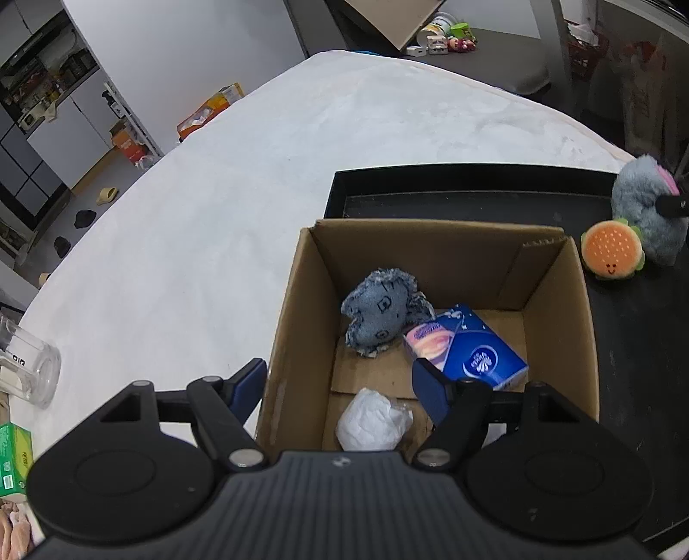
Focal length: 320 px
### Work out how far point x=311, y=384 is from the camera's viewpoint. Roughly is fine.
Point x=311, y=384 sits about 0.19 metres away.

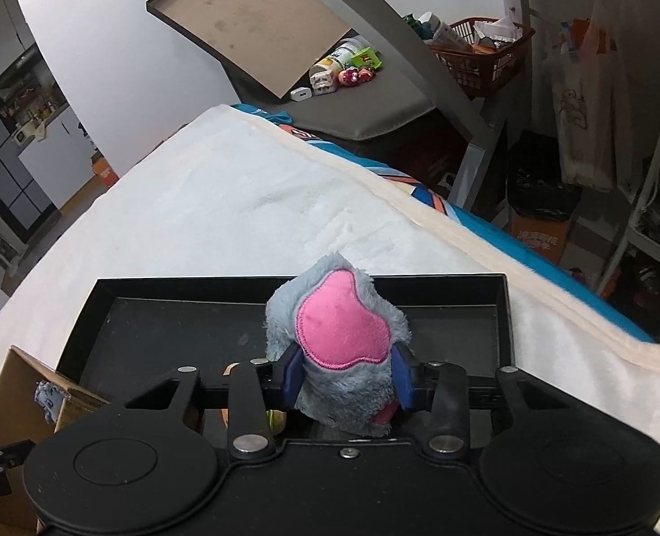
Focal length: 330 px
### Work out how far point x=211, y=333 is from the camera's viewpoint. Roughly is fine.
Point x=211, y=333 sits about 0.27 metres away.

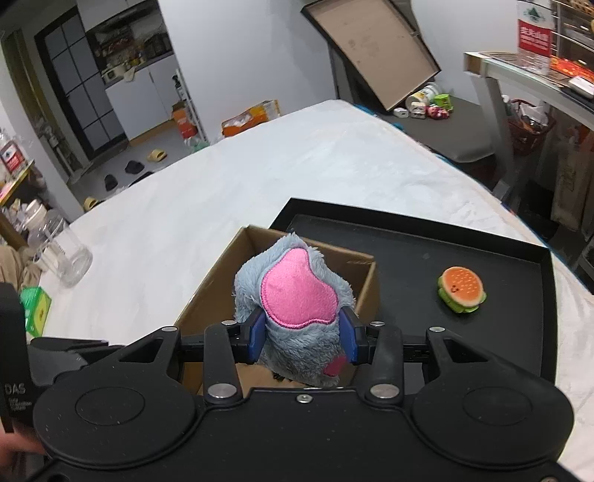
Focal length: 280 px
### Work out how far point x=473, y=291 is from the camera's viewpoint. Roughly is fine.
Point x=473, y=291 sits about 0.28 metres away.

